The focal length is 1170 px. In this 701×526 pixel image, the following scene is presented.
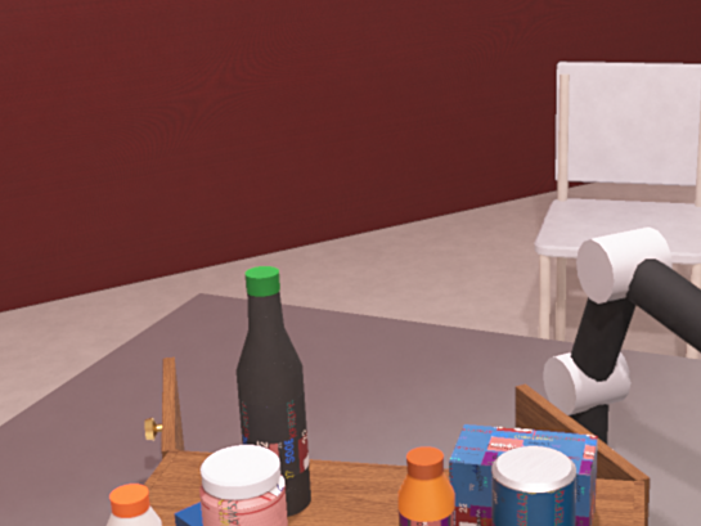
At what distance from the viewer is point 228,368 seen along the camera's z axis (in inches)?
69.46

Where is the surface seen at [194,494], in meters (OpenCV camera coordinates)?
(-0.149, 0.222, 1.130)

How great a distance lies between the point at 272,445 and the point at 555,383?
42.7 centimetres

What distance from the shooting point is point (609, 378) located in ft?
4.357

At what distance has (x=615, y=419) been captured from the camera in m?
1.550

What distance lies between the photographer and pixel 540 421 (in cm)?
126.9

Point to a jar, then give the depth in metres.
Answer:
(245, 508), 0.872 metres

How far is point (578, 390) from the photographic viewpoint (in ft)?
4.308

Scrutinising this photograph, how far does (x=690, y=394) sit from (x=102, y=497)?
0.798m

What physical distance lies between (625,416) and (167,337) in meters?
0.742

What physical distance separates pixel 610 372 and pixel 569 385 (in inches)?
1.94

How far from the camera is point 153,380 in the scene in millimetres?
1740

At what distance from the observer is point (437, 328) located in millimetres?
1865

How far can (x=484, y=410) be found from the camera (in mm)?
1594

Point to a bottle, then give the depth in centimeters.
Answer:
(426, 511), 93.5 centimeters

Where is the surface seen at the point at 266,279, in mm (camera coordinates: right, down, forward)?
(-72, 15, 1018)
